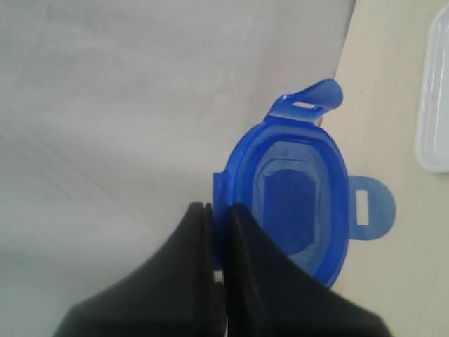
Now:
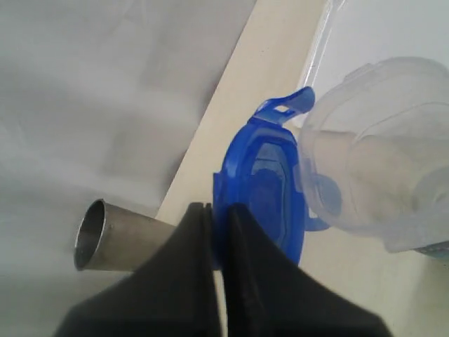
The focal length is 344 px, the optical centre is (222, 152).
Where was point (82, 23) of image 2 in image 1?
[180, 108]
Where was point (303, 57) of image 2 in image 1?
[414, 91]
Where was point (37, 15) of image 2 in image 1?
[143, 109]
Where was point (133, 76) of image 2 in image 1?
[231, 146]
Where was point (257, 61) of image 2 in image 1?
[356, 106]
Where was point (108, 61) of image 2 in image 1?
[206, 137]
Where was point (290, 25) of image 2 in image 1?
[389, 62]
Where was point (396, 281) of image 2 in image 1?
out of view
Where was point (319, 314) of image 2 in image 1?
on the gripper
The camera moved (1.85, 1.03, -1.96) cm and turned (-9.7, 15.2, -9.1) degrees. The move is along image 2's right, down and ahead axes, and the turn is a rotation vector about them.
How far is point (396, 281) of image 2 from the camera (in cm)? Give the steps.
Match in image 1: out of view, so can't triangulate
Depth by eye ≈ 27.6 cm
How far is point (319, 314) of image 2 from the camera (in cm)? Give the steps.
Match in image 1: it moves with the camera, so can't triangulate
Depth by eye ≈ 5.7 cm
